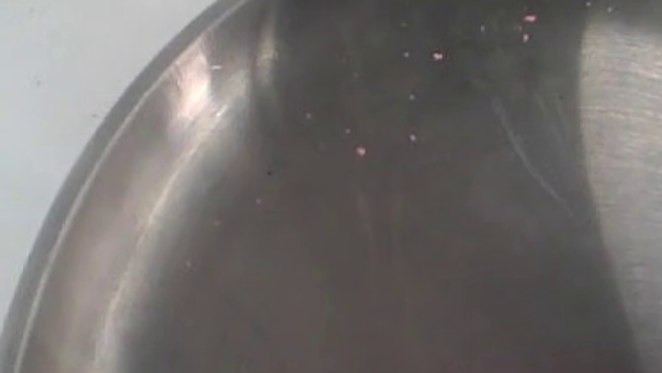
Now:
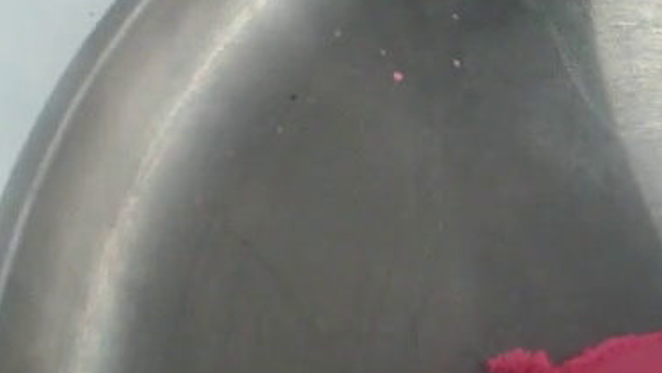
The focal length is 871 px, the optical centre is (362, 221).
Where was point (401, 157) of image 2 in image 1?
[365, 222]
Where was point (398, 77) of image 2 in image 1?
[361, 152]
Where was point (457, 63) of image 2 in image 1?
[413, 138]
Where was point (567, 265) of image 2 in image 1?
[510, 313]
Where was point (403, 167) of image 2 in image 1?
[366, 231]
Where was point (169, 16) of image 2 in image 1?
[163, 108]
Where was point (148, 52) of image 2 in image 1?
[145, 139]
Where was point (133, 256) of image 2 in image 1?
[134, 315]
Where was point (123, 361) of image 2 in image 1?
out of view
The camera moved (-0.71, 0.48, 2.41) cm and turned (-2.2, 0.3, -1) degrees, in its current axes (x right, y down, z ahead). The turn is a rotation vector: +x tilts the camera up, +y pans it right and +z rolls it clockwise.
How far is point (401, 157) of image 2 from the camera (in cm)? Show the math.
Match in image 1: (365, 222)
Lens distortion: small
With the camera's turn undone = (365, 222) rotated by (2.2, -0.3, 1) degrees = (361, 189)
Shift in x = 361 − 401 = -40 px
Pixels from centre = 361 − 362 = -1 px
Depth = (focal length × move right − pixels from centre × move ahead) / shift = (871 × (-0.71) − (-1) × 2.41) / (-40) = (-618.41 − (-2.41)) / (-40) = -616 / (-40) = 15.4 cm
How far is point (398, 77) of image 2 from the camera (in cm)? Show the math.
Match in image 1: (361, 152)
Lens distortion: small
With the camera's turn undone = (361, 152) rotated by (2.2, -0.3, 1) degrees = (358, 118)
Shift in y = 118 − 77 = 41 px
Pixels from centre = 118 − 221 = -103 px
Depth = (focal length × move down − pixels from centre × move ahead) / shift = (871 × 0.48 − (-103) × 2.41) / 41 = (418.08 − (-248.23)) / 41 = 666.31 / 41 = 16.3 cm
